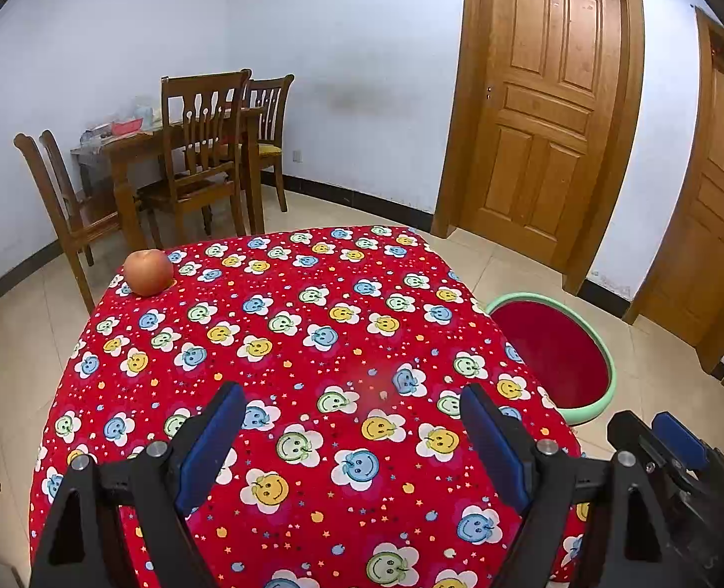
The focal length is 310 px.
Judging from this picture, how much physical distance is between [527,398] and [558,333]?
26.2 centimetres

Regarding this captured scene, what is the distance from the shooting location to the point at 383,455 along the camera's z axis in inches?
8.82

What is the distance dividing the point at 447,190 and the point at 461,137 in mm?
328

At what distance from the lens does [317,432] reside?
0.778 ft

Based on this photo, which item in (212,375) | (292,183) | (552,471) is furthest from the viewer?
(292,183)

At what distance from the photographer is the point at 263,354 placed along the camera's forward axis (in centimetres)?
30.3

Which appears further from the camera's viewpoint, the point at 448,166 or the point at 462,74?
the point at 448,166

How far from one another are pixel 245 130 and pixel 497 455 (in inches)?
63.00

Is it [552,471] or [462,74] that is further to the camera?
[462,74]

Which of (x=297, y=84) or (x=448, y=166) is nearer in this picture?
(x=448, y=166)

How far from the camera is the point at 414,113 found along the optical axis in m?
1.525

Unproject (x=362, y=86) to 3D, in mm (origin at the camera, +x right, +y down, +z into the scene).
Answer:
(7, -1280, 1576)

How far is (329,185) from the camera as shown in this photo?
6.868 ft

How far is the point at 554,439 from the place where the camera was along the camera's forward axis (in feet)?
0.758

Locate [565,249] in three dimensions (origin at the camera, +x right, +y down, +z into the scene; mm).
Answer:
(1250, -280, 1579)

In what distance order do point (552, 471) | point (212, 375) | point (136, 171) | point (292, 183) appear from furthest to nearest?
point (292, 183) → point (136, 171) → point (212, 375) → point (552, 471)

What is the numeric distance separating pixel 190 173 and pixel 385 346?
1.176 metres

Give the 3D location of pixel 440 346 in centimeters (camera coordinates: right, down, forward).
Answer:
(8.8, 5.8, 33.0)

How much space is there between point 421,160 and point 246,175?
0.992m

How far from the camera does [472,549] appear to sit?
0.157 metres

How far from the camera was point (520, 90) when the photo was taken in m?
1.289

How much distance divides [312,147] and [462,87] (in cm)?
114.4

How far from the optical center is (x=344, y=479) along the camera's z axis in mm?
205
